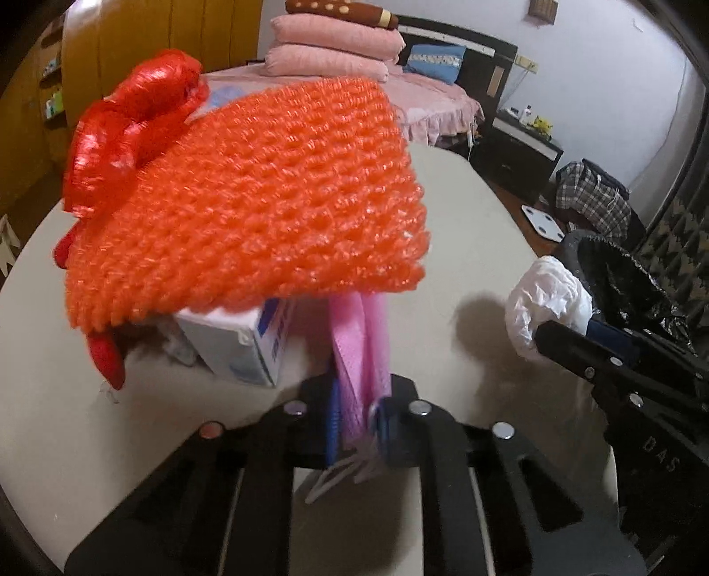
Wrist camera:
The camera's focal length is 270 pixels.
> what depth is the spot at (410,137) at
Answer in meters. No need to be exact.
0.83 meters
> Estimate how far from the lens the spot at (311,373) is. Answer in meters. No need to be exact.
0.12 meters
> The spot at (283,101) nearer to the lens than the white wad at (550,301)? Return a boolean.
true
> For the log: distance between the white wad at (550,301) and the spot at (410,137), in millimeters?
903 millimeters
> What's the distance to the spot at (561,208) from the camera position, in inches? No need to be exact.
54 inches
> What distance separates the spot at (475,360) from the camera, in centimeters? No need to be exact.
14 centimeters
